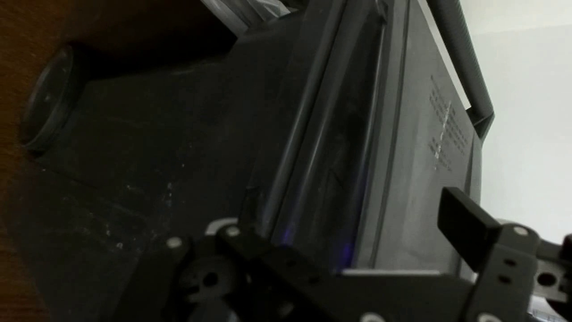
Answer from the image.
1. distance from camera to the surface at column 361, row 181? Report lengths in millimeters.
The depth is 230 millimeters.
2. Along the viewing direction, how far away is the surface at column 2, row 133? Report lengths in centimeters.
It's 68.5 centimeters away.
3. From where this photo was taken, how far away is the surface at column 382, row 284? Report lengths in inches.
Somewhere near 3.6 inches.
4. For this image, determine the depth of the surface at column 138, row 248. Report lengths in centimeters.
Around 31.2 centimeters.
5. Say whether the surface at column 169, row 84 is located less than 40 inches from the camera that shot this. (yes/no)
Yes.
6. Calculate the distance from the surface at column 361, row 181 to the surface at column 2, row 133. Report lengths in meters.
Somewhere around 0.795 meters.
